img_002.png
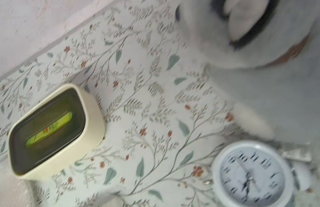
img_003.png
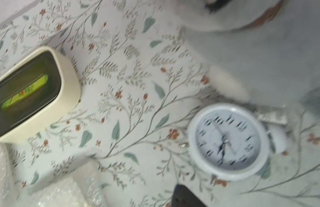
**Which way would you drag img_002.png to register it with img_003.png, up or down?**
Up.

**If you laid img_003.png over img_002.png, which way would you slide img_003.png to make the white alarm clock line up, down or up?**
Down.

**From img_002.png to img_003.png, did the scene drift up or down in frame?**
Up.

